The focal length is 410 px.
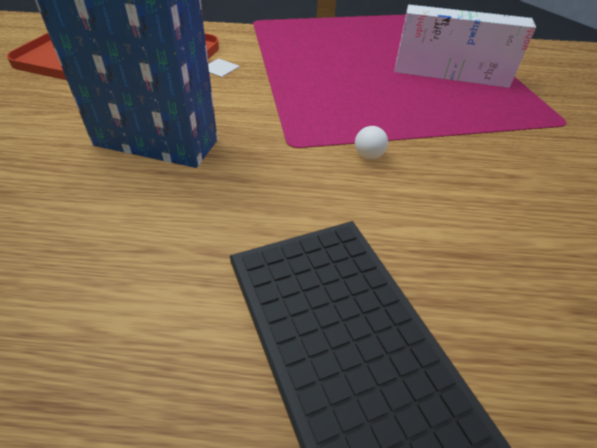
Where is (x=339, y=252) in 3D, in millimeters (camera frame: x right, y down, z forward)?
(38, 27, 379)

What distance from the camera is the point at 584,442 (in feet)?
0.950

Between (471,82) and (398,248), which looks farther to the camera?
(471,82)

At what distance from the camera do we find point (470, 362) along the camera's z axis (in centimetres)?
32.8

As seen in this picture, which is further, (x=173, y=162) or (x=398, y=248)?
(x=173, y=162)

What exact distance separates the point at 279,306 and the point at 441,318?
0.463ft

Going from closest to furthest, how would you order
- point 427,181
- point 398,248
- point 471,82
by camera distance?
1. point 398,248
2. point 427,181
3. point 471,82

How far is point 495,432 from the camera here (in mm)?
278

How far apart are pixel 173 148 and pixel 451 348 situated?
35.8 cm

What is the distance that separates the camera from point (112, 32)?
38.8 centimetres

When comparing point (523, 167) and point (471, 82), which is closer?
point (523, 167)

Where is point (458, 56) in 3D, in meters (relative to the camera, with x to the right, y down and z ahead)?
(0.247, -0.258, 0.633)

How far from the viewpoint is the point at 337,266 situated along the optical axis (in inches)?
14.50

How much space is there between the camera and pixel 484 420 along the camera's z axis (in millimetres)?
283

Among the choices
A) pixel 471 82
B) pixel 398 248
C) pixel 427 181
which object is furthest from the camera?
pixel 471 82

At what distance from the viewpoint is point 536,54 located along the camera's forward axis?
746mm

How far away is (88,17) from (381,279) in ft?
1.208

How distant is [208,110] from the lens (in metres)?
0.479

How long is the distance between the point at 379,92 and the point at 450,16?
0.144m

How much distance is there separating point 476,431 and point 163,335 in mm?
242

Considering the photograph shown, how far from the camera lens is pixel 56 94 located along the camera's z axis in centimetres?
59.2

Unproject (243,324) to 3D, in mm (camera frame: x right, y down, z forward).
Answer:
(-46, 85, 342)

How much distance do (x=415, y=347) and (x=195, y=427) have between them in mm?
172
